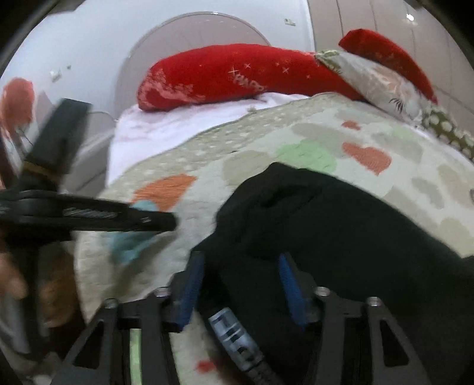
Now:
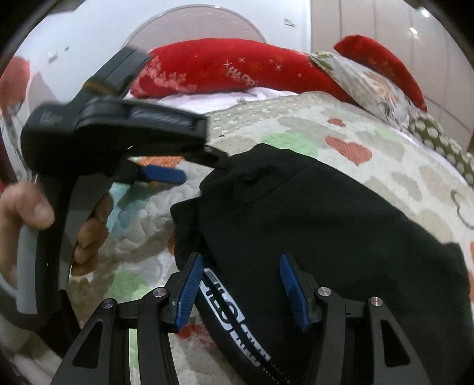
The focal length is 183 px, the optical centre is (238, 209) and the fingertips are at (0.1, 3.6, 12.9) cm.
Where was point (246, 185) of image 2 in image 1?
[262, 209]
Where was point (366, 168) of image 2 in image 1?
[387, 177]
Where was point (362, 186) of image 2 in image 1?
[382, 203]
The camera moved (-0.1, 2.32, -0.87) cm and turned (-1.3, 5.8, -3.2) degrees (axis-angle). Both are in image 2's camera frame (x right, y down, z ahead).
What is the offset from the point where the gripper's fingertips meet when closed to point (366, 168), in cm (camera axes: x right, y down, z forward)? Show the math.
Match in image 1: (387, 177)
Lens distortion: too large to triangulate
Depth ≈ 22.5 cm
Right of the camera ≈ 19.7 cm
Down from the camera ≈ -6.3 cm
From the fingertips = (right, down, depth) - fingertips = (19.7, -6.3, 22.5) - (0.1, 3.6, 12.9) = (19.6, -9.9, 9.6) cm
Between the fingers? no
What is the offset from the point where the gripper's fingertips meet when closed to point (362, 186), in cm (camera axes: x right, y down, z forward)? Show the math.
Match in image 1: (382, 203)
Lens distortion: too large to triangulate
Depth ≈ 14.9 cm
Right of the camera ≈ 12.3 cm
Down from the camera ≈ -2.3 cm
From the fingertips = (right, down, depth) - fingertips = (12.3, -2.3, 14.9) - (0.1, 3.6, 12.9) = (12.2, -5.9, 2.0) cm
Between the fingers? no
